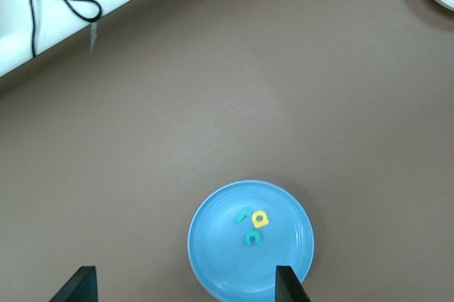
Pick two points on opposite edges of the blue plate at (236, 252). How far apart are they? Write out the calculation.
Actual span ≈ 19.9 cm
Edges: (200, 282), (299, 204)
Apparent span = √((299 − 200)² + (282 − 204)²) = 126 px
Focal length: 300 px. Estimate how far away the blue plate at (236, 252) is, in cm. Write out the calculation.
Depth = focal length × actual span ÷ apparent span = 300 × 19.9 ÷ 126 = 47.4 cm
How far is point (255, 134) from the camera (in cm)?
51.2
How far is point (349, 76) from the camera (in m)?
0.515
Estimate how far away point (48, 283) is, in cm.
50.1
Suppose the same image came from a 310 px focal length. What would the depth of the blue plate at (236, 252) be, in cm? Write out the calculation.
Depth = focal length × actual span ÷ apparent span = 310 × 19.9 ÷ 126 = 49.0 cm
